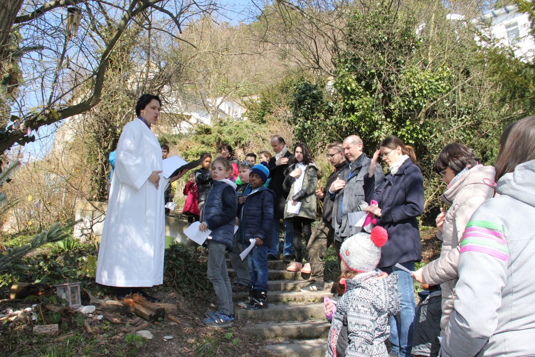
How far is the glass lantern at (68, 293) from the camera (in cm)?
413.7
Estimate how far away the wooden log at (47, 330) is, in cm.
362.1
